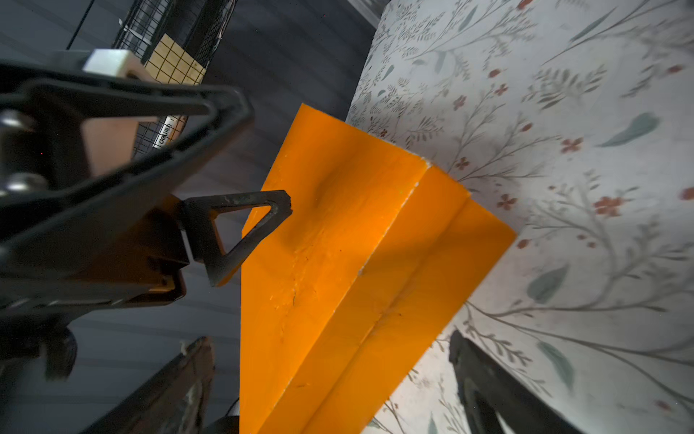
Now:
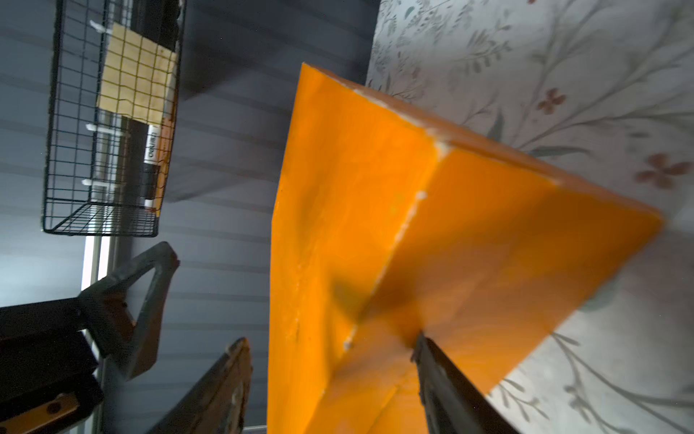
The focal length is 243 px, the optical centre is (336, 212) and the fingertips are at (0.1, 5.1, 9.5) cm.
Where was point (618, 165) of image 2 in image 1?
[490, 198]
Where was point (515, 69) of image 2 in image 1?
[445, 143]
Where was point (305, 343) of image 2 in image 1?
[308, 297]
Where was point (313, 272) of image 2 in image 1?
[316, 249]
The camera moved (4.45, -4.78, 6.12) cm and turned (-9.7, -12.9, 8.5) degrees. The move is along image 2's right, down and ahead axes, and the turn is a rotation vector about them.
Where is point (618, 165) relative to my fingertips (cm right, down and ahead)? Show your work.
Match in image 1: (490, 198)
Lens distortion: small
With the camera's turn undone = (490, 198) rotated by (9.7, 12.9, -8.5) degrees = (581, 115)
Parallax in y = 115 - 165 = -50 px
Pixels from centre = 115 - 212 = -97 px
Depth = (focal length * move down - pixels from centre * move ahead) / parallax = (243 * (-4.78) - (-97) * 6.12) / (-50) = (-1161.54 - (-593.64)) / (-50) = -567.9 / (-50) = 11.4 cm
Right of the camera ≈ 13.3 cm
Down from the camera ≈ -2.0 cm
Offset = (right, down, depth) - fingertips = (13.3, -2.0, 11.4) - (0.1, 5.1, 9.5) = (13.2, -7.1, 1.9) cm
If I closed now, would that point be between the fingertips? no
